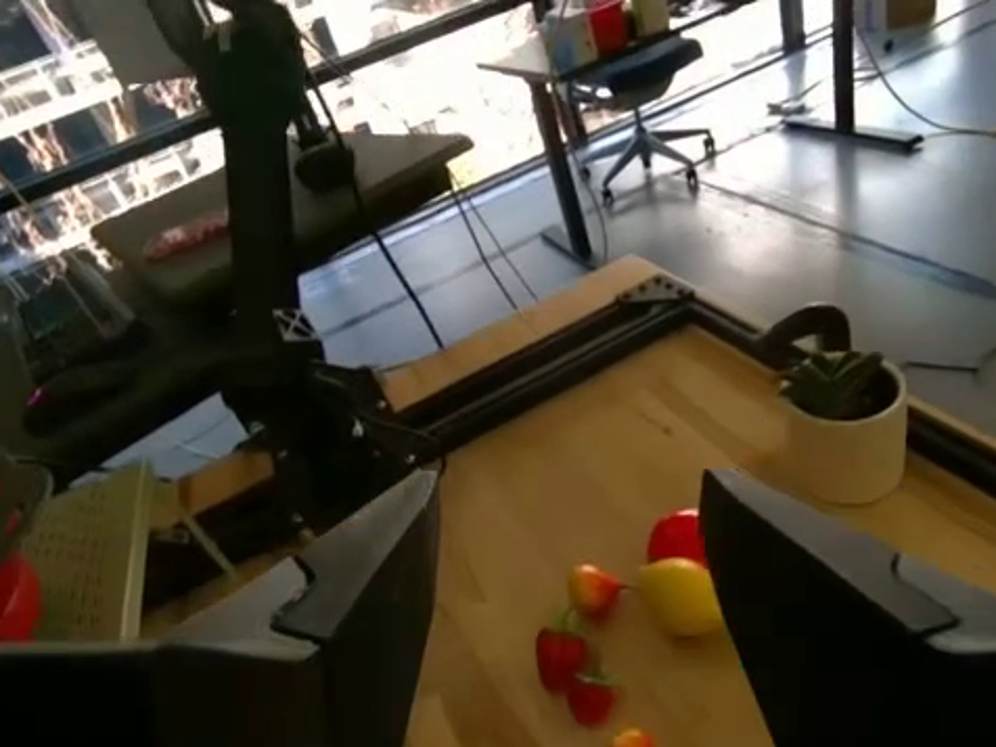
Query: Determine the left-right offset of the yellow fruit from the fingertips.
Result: right 0.084 m
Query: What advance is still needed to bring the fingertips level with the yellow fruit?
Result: roughly 0.232 m
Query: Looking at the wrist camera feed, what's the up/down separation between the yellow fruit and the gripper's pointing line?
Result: down 0.206 m
